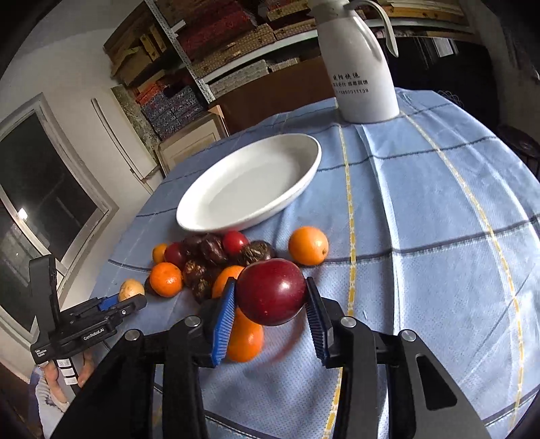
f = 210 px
Along the camera's viewing axis, the red fruit at (270, 288) is 0.10 m out.
The real width of the orange at (308, 242) is roughly 0.04 m.
Ranking the white thermos jug and the orange at (308, 242) by depth, the farther comes out as the white thermos jug.
The white plate is at a depth of 0.35 m.
